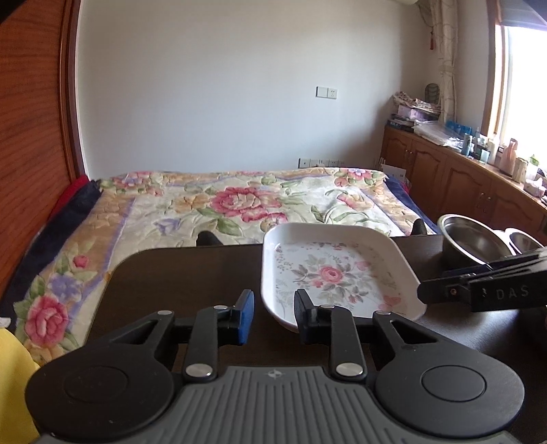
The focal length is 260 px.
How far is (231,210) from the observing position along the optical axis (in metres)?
0.891

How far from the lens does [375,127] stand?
6.280 ft

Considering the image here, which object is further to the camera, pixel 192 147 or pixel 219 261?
pixel 192 147

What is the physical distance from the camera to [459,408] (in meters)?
0.038

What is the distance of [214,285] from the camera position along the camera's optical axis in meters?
0.228

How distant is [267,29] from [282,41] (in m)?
0.150

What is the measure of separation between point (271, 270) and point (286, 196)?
2.695 ft

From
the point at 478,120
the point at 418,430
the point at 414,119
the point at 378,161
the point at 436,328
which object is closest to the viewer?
the point at 418,430

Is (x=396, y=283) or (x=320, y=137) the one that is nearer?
(x=396, y=283)

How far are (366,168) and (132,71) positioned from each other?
206.6 centimetres

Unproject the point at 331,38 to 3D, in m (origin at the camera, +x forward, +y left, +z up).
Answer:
(1.447, -0.410, 1.503)

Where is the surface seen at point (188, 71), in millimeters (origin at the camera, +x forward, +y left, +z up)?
(1423, 615, 1168)

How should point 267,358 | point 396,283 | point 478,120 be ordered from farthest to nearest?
point 478,120 > point 396,283 > point 267,358

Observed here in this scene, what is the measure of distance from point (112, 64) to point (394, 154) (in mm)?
2312

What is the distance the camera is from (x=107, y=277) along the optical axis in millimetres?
520

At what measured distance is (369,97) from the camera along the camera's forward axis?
69.22 inches

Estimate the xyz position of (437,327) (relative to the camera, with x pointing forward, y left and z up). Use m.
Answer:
(0.192, -0.147, -0.081)

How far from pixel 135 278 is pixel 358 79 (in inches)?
82.32

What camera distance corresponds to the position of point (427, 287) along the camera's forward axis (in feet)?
0.567

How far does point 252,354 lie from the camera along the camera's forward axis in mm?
172

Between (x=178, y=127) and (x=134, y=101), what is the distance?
41.4 centimetres

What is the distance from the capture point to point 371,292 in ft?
0.754

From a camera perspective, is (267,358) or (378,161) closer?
(267,358)
